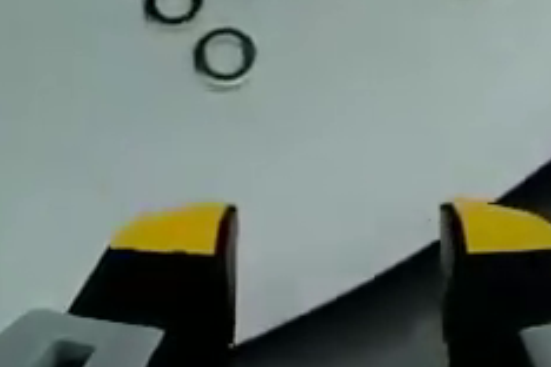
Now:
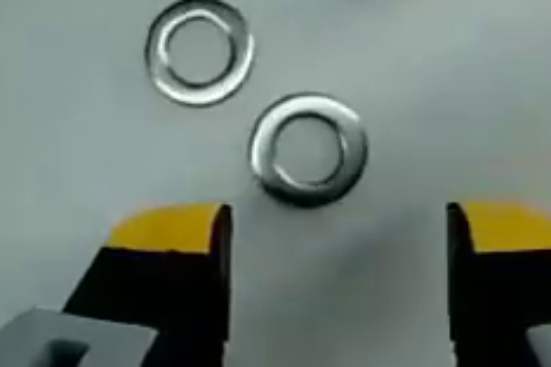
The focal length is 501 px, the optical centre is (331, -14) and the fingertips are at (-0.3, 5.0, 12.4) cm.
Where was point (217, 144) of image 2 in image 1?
[179, 49]
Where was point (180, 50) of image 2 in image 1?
[166, 2]
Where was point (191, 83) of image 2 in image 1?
[169, 19]
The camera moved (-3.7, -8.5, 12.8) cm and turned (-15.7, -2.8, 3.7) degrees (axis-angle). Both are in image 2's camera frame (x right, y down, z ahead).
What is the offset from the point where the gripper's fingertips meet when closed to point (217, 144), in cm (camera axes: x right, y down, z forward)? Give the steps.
Match in image 1: (179, 49)
Lens distortion: small
With the camera's turn undone = (179, 49) rotated by (15.7, 2.8, -3.7) degrees = (205, -80)
Shift in y = -80 - 144 = -224 px
Pixels from centre = -80 - (-14) = -66 px
Depth = (focal length * move down - pixels from centre * move ahead) / shift = (501 * (-8.5) - (-66) * 12.8) / (-224) = (-4258.5 - (-844.8)) / (-224) = -3413.7 / (-224) = 15.2 cm
Right of the camera ≈ -3.7 cm
Down from the camera ≈ 5.1 cm
Offset = (right, down, depth) - fingertips = (-3.7, 5.1, 15.2) - (-0.3, 5.0, 12.4) = (-3.4, 0.1, 2.8) cm
Would the fingertips close on that exact spot? no
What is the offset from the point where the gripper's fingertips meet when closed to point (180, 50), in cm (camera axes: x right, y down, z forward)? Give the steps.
Match in image 1: (166, 2)
Lens distortion: small
With the camera's turn undone = (166, 2) rotated by (15.7, 2.8, -3.7) degrees = (186, -127)
Shift in y = -127 - 50 = -177 px
Pixels from centre = -127 - (-14) = -113 px
Depth = (focal length * move down - pixels from centre * move ahead) / shift = (501 * (-8.5) - (-113) * 12.8) / (-177) = (-4258.5 - (-1446.4)) / (-177) = -2812.1 / (-177) = 15.9 cm
Right of the camera ≈ -5.0 cm
Down from the camera ≈ 2.1 cm
Offset = (right, down, depth) - fingertips = (-5.0, 2.1, 15.9) - (-0.3, 5.0, 12.4) = (-4.7, -2.9, 3.5) cm
Would the fingertips close on that exact spot? no
